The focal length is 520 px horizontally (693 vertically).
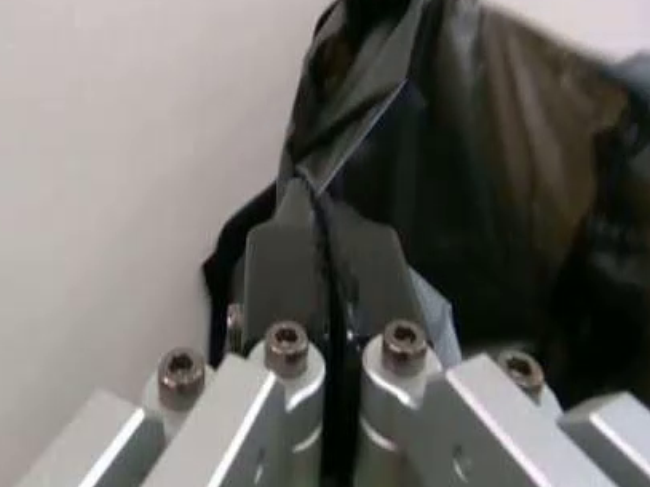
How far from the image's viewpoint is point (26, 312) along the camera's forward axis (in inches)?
10.70

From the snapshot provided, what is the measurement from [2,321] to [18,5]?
0.127 meters

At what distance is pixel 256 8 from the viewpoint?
0.322 meters

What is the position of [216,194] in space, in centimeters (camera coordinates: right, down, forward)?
(-6.9, -2.4, 32.5)

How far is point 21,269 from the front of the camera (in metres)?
0.267

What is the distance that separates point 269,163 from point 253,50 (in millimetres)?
56

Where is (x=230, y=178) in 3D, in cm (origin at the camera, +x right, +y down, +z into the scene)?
(-6.1, -3.2, 32.9)

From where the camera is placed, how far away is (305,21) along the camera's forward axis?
0.343 metres

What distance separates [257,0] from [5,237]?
181 millimetres

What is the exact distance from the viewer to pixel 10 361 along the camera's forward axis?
27.1 cm

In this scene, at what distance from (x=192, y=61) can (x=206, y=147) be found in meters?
0.040

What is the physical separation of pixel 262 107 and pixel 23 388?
190 mm

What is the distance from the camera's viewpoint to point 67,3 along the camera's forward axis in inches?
10.28

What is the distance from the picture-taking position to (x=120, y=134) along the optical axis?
286 millimetres

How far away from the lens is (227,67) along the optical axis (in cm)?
31.7

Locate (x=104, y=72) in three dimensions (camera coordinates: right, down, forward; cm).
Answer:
(-12.3, -7.2, 27.7)

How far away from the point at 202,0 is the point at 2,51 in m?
0.113

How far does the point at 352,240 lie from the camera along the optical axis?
11.7cm
